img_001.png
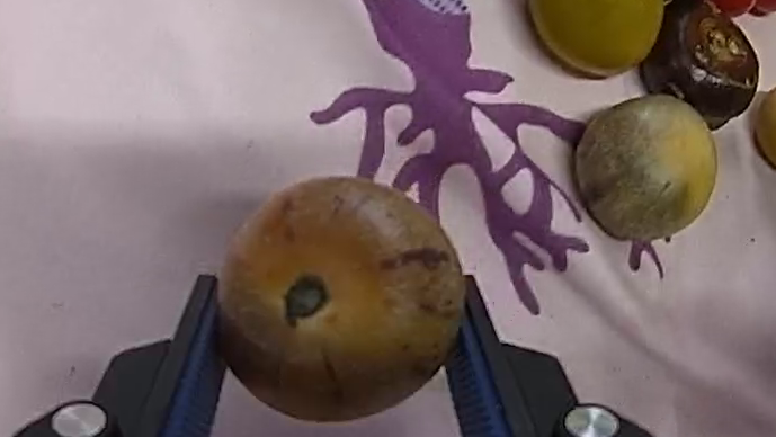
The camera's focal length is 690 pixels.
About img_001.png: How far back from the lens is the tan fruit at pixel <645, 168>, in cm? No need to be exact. 16 centimetres
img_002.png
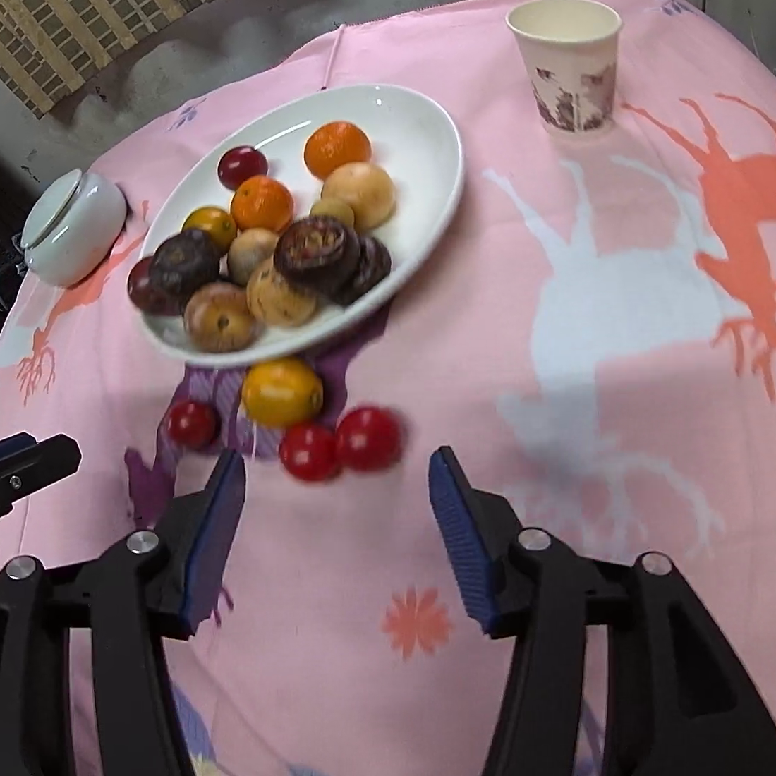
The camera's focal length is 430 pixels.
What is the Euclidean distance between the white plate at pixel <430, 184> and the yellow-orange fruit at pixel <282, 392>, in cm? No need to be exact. 16 centimetres
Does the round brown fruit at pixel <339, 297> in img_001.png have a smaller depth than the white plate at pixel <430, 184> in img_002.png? yes
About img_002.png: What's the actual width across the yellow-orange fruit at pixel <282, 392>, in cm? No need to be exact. 4 centimetres
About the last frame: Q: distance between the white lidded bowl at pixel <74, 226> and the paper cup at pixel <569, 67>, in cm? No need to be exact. 45 centimetres
